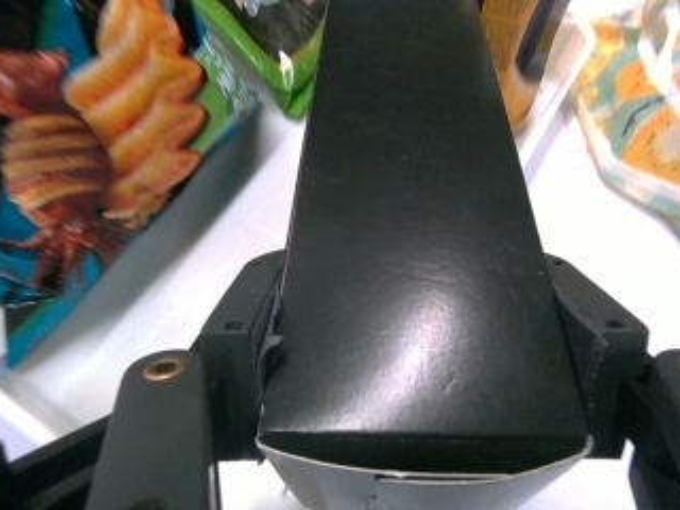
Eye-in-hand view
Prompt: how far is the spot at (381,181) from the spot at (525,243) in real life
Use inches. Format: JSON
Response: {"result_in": 1.2}

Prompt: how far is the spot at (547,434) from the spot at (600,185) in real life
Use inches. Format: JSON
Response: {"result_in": 8.6}

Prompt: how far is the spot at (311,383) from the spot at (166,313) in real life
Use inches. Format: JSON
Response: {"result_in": 5.4}

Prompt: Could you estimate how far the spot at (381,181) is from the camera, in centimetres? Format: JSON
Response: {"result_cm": 9.5}

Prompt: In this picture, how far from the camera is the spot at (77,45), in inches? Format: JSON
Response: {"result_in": 5.5}

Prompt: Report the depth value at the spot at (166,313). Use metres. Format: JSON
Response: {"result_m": 0.190}

